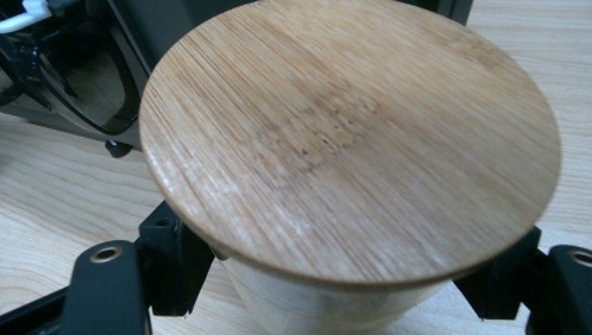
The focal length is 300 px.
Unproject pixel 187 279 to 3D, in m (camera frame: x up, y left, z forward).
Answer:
(-0.028, 0.027, 0.075)

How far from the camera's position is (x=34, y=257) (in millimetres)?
190

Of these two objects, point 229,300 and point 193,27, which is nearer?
point 193,27

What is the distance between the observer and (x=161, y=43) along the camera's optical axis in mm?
124

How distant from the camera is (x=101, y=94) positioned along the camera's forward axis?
0.150 m

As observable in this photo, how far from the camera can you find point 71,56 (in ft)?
0.432

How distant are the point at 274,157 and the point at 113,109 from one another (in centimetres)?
14.5

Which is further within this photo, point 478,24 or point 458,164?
point 478,24

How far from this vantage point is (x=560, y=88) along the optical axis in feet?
0.697

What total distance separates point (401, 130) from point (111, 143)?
0.234 m

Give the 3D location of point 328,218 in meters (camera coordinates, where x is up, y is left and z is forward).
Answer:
(-0.008, -0.005, 0.048)

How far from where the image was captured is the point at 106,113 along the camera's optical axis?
15.8cm

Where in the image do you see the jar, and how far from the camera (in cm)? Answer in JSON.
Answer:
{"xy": [349, 140], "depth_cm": 5.6}

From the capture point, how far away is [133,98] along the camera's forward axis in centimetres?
16.2

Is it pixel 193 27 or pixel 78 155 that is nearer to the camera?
pixel 193 27

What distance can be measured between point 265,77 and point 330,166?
0.026 meters

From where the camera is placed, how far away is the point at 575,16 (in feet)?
0.852

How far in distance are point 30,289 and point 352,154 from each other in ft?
0.720
